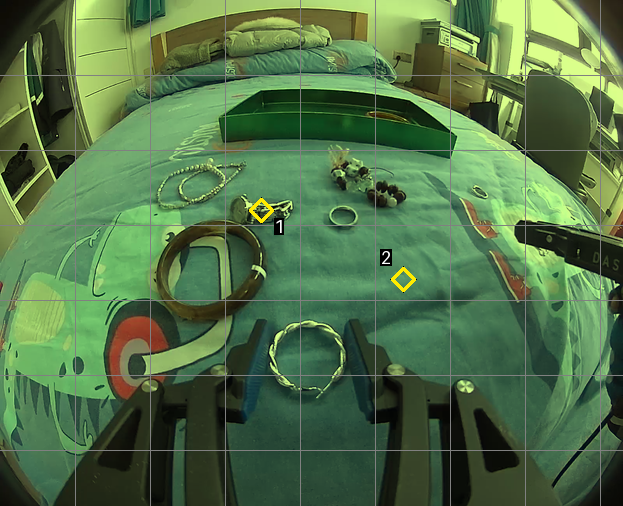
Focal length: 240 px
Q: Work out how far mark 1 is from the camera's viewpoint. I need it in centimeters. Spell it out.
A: Seventeen centimetres.
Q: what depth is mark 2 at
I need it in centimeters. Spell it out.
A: Fourteen centimetres.
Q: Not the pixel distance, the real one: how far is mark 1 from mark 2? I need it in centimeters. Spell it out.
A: Eleven centimetres.
